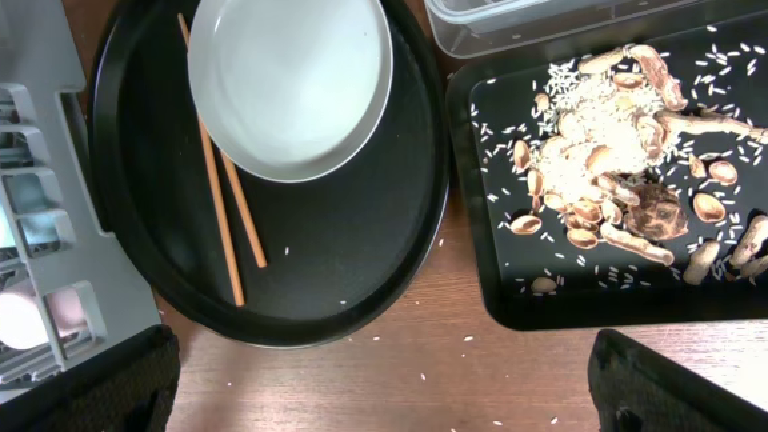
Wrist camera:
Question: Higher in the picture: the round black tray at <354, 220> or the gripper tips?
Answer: The round black tray at <354, 220> is higher in the picture.

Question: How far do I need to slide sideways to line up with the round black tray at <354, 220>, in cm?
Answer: Just about 2.5 centimeters to the left.

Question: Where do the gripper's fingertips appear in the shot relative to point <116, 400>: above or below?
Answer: The gripper's fingertips appear above point <116, 400> in the shot.

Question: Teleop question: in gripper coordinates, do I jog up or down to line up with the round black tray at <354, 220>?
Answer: Move down.

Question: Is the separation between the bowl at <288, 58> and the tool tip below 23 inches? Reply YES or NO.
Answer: YES.

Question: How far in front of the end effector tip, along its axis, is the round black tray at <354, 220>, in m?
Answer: It's 0.252 meters.

